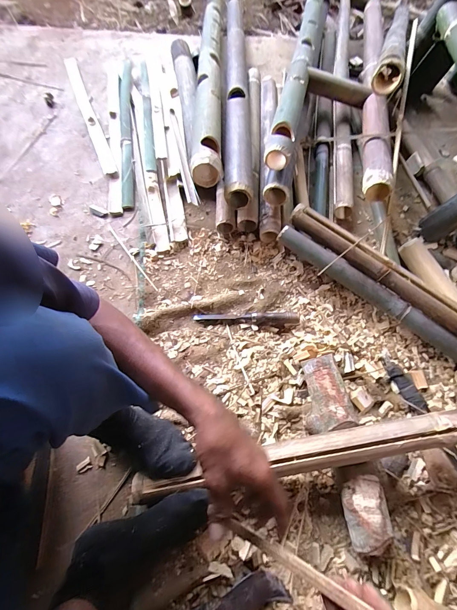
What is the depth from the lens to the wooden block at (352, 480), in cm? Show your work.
Opposite edges: (308, 360), (381, 554)
Real span parallel to the image plane ≈ 39.9 cm
Apparent span = √((381 - 308)² + (554 - 360)²) = 207 px
Focal length ≈ 290 px
Depth = focal length · real span / apparent span = 290 · 39.9 / 207 = 55.9 cm
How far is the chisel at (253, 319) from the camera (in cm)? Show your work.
Opposite edges: (193, 319), (299, 319)
Real span parallel to the image plane ≈ 25.2 cm
Apparent span = 299 - 193 = 106 px
Depth = focal length · real span / apparent span = 290 · 25.2 / 106 = 68.9 cm
